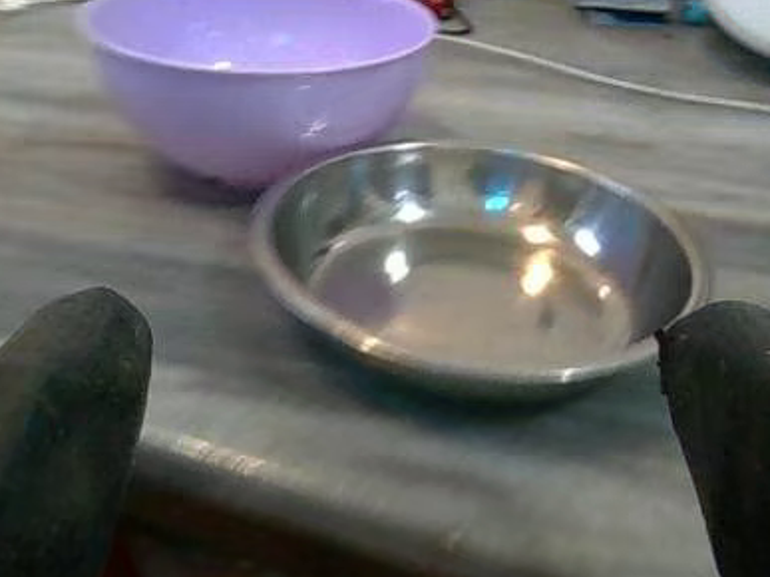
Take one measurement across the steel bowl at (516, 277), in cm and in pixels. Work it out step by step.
True size ≈ 12.7 cm
Edge pixels: (249, 244), (701, 301)
Size in pixels = √((701 − 249)² + (301 − 244)²) = 456 px
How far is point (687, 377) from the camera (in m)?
0.093
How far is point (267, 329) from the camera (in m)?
0.248
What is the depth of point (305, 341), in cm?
24.2
